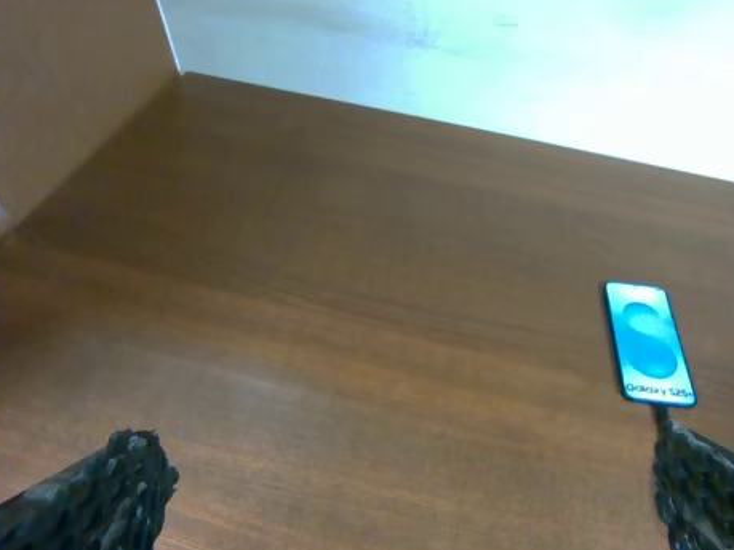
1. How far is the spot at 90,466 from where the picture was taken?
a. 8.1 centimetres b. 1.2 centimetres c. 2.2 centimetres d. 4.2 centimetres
a
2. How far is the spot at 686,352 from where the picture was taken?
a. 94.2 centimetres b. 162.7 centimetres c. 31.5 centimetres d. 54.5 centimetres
d
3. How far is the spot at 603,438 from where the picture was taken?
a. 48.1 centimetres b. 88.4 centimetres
a
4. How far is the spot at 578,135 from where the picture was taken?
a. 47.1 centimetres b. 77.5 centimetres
b
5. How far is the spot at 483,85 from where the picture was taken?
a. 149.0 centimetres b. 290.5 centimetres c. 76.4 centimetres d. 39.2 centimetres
c
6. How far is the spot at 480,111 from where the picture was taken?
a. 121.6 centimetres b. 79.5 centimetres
b
